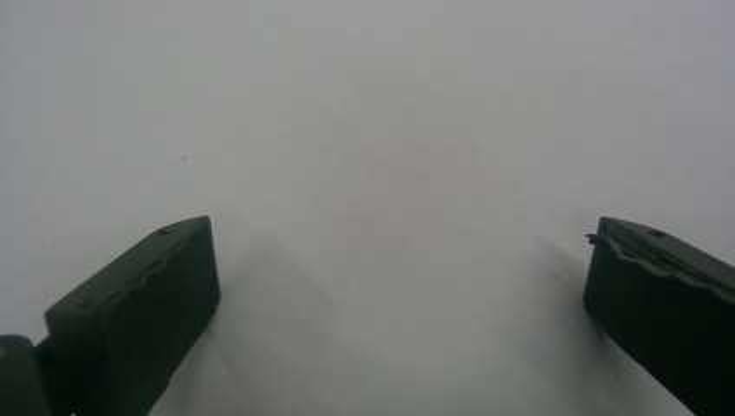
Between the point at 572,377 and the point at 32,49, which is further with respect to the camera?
the point at 32,49

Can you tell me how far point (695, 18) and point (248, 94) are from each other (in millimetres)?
170

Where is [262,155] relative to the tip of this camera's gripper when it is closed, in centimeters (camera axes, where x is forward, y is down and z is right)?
(0.3, -2.5, -4.1)

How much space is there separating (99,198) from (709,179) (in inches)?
7.09

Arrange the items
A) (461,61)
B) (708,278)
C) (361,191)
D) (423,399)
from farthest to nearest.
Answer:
(461,61), (361,191), (423,399), (708,278)

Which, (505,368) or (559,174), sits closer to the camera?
(505,368)

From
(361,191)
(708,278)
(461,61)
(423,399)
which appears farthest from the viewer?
(461,61)

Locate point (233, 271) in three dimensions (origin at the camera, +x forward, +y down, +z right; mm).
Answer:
(99, 16, -35)

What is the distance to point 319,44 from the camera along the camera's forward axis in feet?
0.451

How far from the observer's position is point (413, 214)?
0.350 ft

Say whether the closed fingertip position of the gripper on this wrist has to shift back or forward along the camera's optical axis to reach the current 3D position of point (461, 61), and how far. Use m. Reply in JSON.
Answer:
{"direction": "forward", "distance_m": 0.021}

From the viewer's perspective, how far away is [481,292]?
0.097m

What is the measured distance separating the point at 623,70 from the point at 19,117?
205 mm

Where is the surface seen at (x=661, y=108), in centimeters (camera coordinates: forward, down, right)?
(12.3, -3.3, 9.8)

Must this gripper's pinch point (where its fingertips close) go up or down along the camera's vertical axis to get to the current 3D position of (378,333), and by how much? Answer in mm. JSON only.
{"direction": "down", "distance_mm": 22}

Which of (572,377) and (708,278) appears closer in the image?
(708,278)

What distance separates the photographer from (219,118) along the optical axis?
122 mm

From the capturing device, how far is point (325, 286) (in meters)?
0.098

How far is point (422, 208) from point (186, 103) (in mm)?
86

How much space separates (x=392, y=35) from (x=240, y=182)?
79 mm

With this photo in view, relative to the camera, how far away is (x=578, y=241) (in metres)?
0.103

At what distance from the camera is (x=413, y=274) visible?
0.324 ft

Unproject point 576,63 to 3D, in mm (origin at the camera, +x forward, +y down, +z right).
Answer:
(133, -52, 75)

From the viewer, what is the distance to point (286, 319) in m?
0.093

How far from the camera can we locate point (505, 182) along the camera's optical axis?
4.36 inches

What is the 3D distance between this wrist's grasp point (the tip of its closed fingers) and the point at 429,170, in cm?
2.2

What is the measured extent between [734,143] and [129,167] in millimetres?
187
